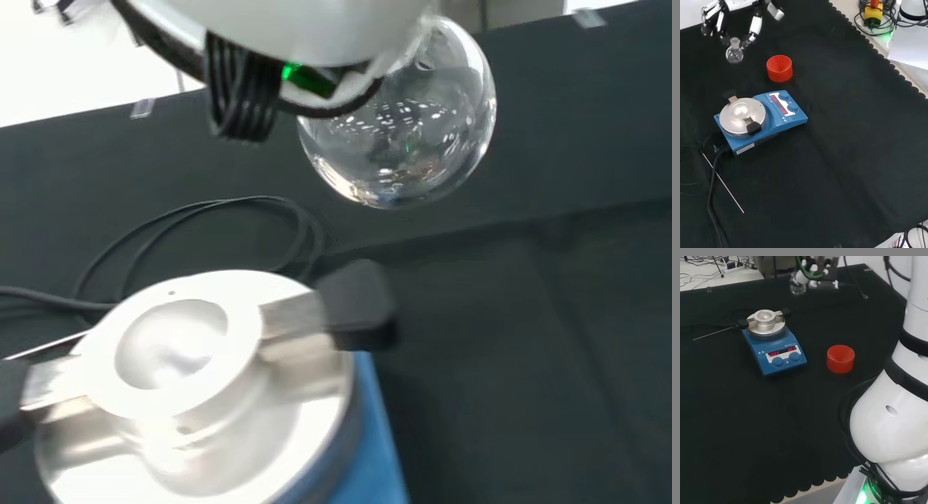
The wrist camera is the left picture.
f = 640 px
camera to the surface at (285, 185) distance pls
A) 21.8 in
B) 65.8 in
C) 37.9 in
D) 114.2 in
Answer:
A
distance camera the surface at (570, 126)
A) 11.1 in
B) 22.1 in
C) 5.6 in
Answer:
B
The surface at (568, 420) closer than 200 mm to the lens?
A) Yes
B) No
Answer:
B
